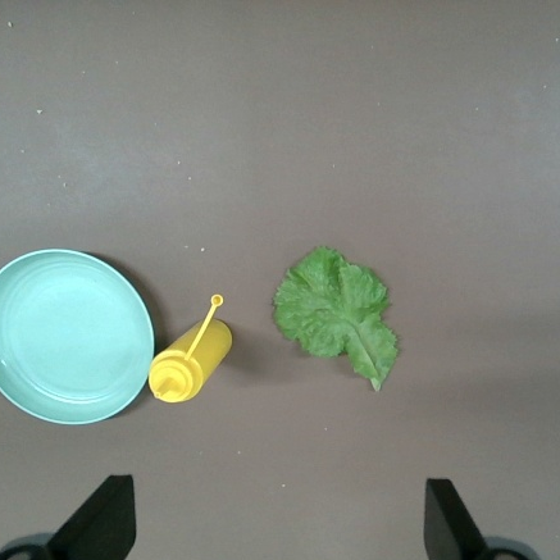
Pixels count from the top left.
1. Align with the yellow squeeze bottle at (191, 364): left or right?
left
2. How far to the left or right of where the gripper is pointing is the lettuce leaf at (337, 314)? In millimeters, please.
right 37
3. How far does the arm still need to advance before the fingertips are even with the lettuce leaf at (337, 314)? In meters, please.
0.383
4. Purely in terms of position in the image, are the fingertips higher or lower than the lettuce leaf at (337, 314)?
lower
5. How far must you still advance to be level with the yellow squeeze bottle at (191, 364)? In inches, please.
10.0
